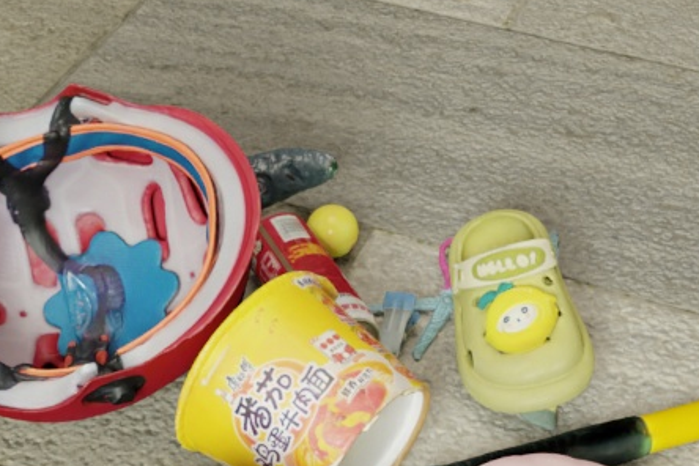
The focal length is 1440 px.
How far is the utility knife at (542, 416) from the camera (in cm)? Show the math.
Edges: (550, 231), (548, 432)
Actual span across the line of sight ≈ 14.4 cm
Span in the image = sqrt((550 - 548)^2 + (432 - 231)^2) = 201 px
Distance from the camera = focal length * actual span / span in the image = 1440 * 14.4 / 201 = 103.2 cm
